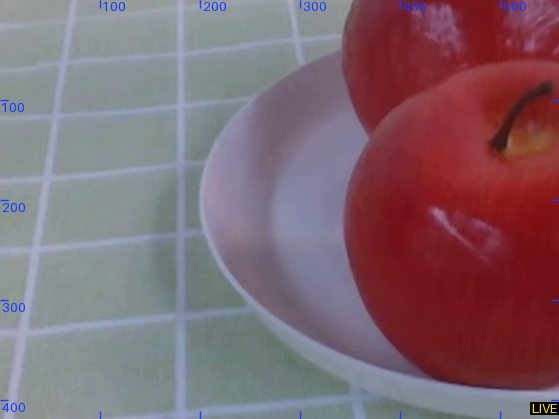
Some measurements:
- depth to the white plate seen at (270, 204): 346 millimeters
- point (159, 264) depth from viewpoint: 333 millimeters
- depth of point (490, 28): 293 millimeters
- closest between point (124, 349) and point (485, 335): point (485, 335)
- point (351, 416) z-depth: 276 millimeters
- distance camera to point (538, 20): 293 millimeters
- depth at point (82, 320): 315 millimeters
